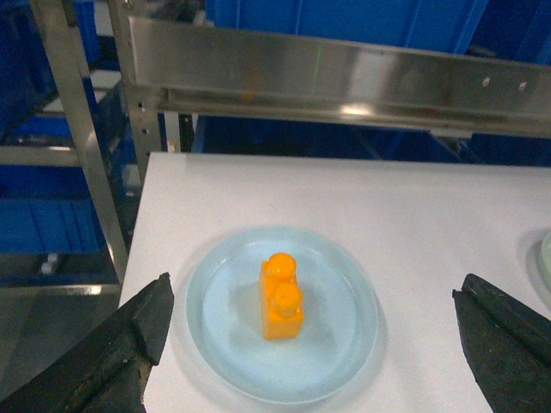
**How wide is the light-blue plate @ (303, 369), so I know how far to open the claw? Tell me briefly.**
About 0.176 meters, judging by the image.

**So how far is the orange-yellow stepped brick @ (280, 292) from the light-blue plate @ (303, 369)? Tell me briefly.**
0.075 meters or so.

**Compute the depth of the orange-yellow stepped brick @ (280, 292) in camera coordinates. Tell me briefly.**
Approximately 0.287 meters.

